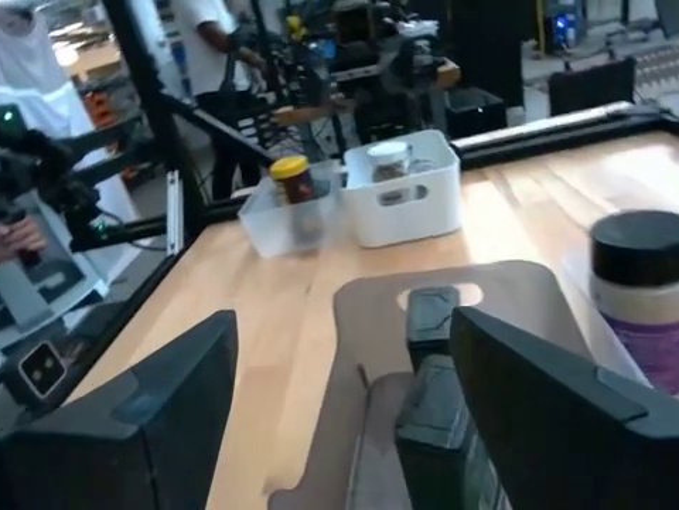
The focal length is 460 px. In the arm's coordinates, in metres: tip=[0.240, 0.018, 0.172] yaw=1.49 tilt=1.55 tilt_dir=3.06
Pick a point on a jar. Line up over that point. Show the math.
Jar: pixel (644, 241)
Where the gripper would land: below the picture
Error right in the picture ~ 0.149 m
Error up in the picture ~ 0.111 m
Picture right, in the arm's axes = (cos(yaw), sin(yaw)) = (cos(1.49), sin(1.49)) = (0.081, 0.997)
Picture up, in the arm's axes = (-sin(yaw), cos(yaw)) = (-0.997, 0.081)
Move = error right * picture right + error up * picture up = 0.149 * (0.081, 0.997) + 0.111 * (-0.997, 0.081) = (-0.099, 0.158) m
Goal = tip + move = (0.240, 0.018) + (-0.099, 0.158) = (0.141, 0.176) m
Length of the move = sqrt((-0.099)**2 + 0.158**2) = 0.186 m
Lined up to begin with (within 0.02 m)? 0.186 >= 0.02, so no
